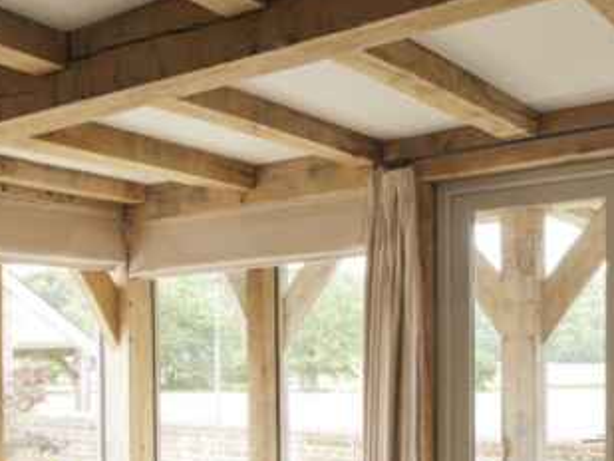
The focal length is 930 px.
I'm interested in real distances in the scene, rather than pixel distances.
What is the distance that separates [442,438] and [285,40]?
8.18ft

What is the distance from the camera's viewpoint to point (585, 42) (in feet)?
9.89

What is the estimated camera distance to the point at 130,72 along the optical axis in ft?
8.28

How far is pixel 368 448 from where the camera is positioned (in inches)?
166

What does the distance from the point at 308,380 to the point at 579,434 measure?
4.64ft

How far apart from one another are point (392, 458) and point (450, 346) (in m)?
0.56

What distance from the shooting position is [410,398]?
413cm

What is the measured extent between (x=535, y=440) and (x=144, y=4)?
2.57 meters

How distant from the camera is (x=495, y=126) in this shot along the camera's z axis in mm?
3638

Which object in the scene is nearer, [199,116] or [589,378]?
[199,116]

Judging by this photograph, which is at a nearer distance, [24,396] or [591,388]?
[591,388]

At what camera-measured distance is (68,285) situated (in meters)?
5.20

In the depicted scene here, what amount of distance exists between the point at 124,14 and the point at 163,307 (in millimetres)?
3063

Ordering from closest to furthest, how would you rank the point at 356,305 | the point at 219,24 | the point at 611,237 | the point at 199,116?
the point at 219,24
the point at 199,116
the point at 611,237
the point at 356,305

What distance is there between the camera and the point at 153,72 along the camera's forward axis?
249 cm

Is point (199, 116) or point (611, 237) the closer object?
point (199, 116)

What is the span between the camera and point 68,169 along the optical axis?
14.7ft

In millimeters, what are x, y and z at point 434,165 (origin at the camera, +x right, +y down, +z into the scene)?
(535, -268, 4192)

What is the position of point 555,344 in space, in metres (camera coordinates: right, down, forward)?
(1.02, 0.49, 4.03)

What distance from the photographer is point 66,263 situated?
485cm

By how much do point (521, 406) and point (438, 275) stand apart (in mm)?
675

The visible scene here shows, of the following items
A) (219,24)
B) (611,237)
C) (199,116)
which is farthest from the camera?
(611,237)

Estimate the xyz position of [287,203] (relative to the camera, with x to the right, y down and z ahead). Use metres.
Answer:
(-0.11, -0.12, 4.64)
